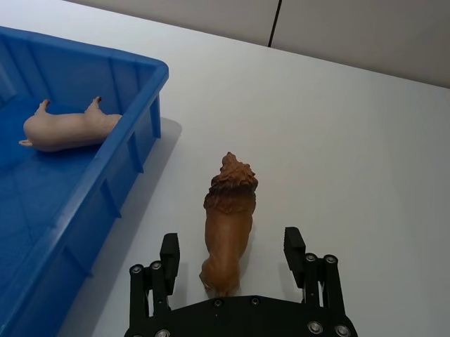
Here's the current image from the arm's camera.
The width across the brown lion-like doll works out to 0.028 m.
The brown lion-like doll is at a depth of 0.169 m.
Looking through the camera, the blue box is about 0.159 m away.
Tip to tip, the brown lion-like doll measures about 0.077 m.
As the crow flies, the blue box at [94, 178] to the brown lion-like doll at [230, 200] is 0.080 m.
